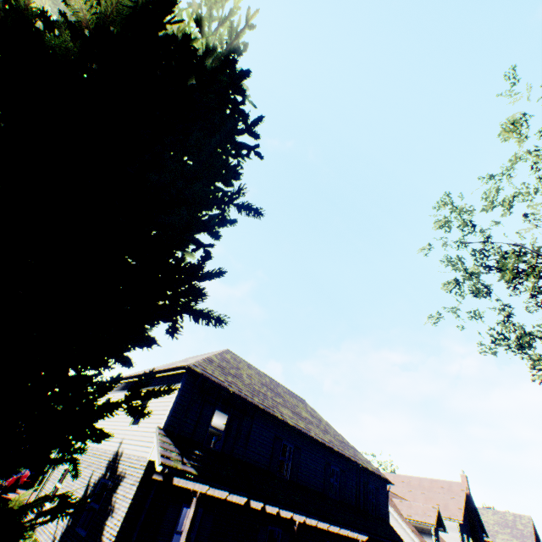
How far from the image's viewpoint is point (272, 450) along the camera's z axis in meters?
14.2

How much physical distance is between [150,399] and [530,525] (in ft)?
217

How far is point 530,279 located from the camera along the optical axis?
12969 mm

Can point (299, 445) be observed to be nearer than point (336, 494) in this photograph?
Yes

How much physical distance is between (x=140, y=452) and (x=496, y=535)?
189 ft

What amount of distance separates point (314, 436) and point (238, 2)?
1931cm

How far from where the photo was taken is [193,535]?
33.7 ft

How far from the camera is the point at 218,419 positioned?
17.7 m

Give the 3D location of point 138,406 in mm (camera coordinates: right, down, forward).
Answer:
(-605, 616, 1236)

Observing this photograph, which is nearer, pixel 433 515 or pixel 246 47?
pixel 246 47

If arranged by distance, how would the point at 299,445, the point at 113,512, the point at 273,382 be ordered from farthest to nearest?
1. the point at 273,382
2. the point at 299,445
3. the point at 113,512

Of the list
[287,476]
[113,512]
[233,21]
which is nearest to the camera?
[233,21]

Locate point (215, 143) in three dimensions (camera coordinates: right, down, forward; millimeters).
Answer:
(-286, -658, 1399)

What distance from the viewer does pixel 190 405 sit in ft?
38.4

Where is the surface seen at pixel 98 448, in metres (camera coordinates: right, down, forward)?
(-8.28, 8.52, 13.02)

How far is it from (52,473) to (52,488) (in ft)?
4.56

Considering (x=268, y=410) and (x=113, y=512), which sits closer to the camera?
(x=113, y=512)

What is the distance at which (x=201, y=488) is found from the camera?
7910 millimetres

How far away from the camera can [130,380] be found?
50.1 ft

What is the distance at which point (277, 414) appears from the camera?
596 inches

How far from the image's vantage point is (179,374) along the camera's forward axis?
12.3 m

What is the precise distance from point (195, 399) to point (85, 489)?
5.76m

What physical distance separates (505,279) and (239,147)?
17013 millimetres
